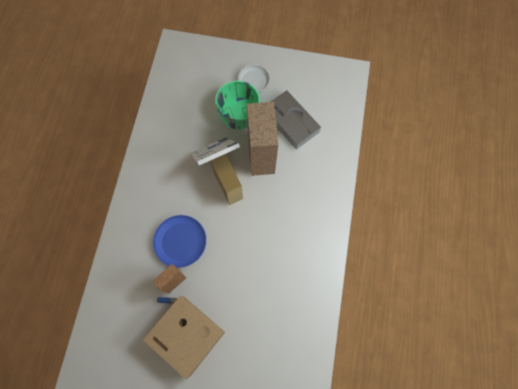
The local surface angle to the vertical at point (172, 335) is 90 degrees.
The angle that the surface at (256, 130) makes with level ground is 0 degrees.
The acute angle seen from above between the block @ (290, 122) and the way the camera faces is 40 degrees.
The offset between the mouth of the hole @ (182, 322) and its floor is 3.8 centimeters.
